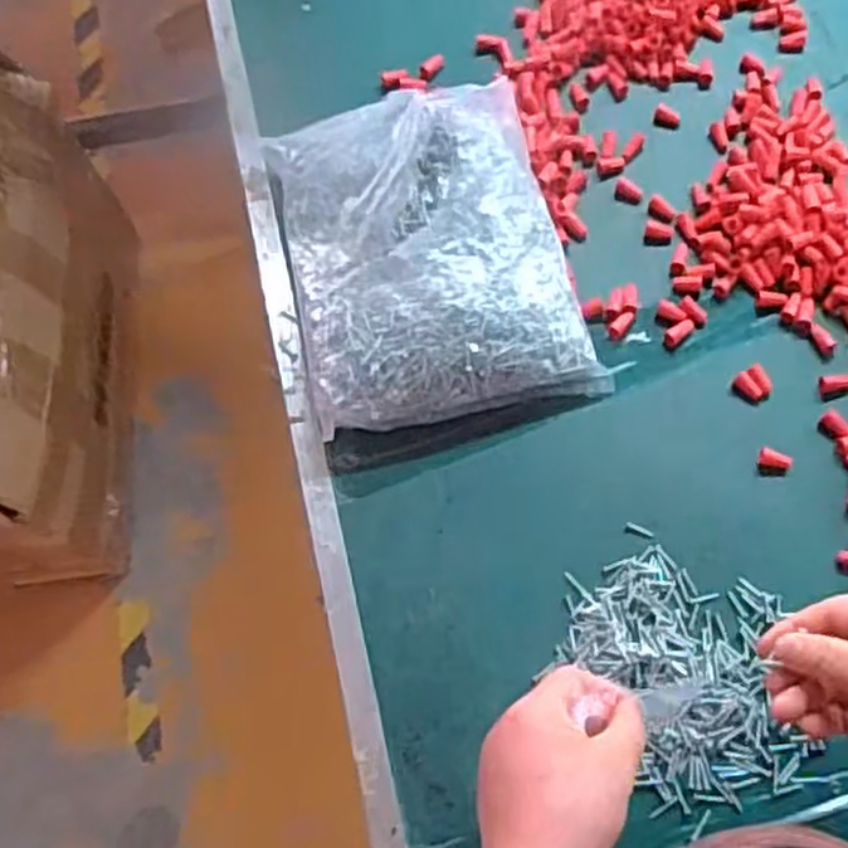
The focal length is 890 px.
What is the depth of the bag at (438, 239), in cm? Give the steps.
Edge pixels: (401, 90), (463, 419)
Physical size ~ 24.4 cm
Size in the image = sqrt((463 - 401)**2 + (419 - 90)**2) = 335 px
Depth = focal length * physical size / size in the image = 890 * 24.4 / 335 = 64.8 cm
